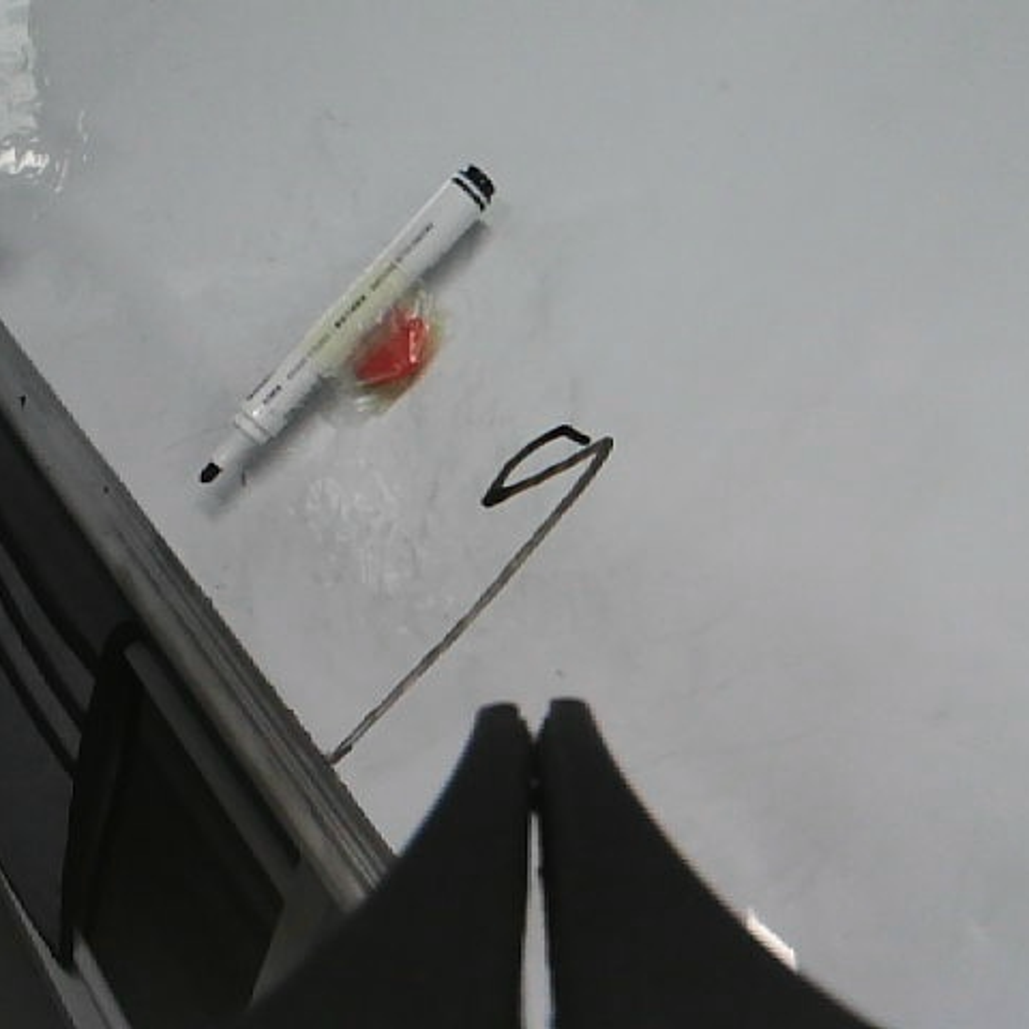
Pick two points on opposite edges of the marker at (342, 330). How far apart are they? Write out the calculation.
Actual size ≈ 14.3 cm
Edges: (203, 482), (486, 174)
Size in the image = sqrt((486 - 203)^2 + (482 - 174)^2) = 418 px
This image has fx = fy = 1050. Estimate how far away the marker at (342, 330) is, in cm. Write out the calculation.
Distance from the camera = focal length * actual size / size in the image = 1050 * 14.3 / 418 = 35.9 cm
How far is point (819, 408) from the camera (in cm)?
30.9
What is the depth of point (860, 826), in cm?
26.4
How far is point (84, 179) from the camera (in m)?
0.46
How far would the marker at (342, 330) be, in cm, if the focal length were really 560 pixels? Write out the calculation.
Distance from the camera = focal length * actual size / size in the image = 560 * 14.3 / 418 = 19.2 cm
